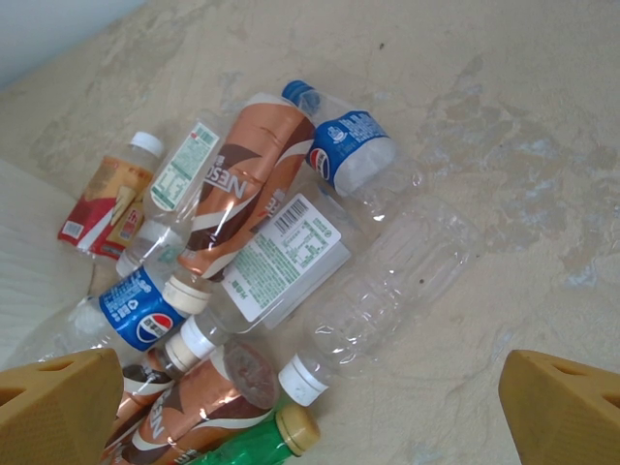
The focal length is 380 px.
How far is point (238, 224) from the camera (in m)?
0.26
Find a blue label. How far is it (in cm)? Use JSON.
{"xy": [134, 307], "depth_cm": 28.6}
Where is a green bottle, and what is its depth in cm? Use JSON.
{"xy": [276, 440], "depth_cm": 24.6}
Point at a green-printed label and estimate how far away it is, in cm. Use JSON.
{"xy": [179, 173], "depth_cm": 31.2}
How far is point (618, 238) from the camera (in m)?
0.26
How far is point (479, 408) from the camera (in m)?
0.25
